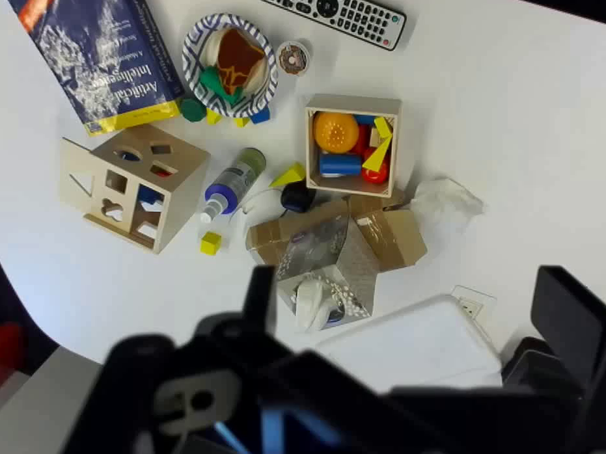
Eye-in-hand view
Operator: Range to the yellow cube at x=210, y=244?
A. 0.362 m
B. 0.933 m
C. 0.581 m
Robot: B
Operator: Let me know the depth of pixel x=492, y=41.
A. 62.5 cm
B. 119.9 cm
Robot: A
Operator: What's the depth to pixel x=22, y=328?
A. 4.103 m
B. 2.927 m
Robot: B
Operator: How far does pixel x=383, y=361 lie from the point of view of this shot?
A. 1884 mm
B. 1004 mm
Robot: B
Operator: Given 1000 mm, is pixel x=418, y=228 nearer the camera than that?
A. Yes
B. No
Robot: A
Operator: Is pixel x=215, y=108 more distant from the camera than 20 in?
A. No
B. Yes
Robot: B
